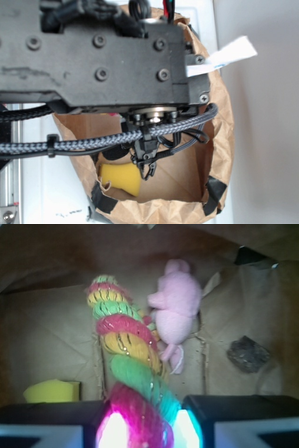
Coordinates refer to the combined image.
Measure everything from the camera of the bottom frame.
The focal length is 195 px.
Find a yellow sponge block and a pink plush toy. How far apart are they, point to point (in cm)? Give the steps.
Yellow sponge block: pixel (52, 391), depth ≈ 17.9 cm
Pink plush toy: pixel (175, 307), depth ≈ 16.8 cm
Offset in the image plane ≈ 13.6 cm
Depth offset = 17.9 - 16.8 = 1.1 cm
Total distance = √(offset in the image plane² + depth offset²) = √(13.6² + 1.1²) = 13.6 cm
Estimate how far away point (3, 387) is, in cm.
18.0
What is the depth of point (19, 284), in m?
0.18
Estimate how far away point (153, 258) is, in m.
0.19
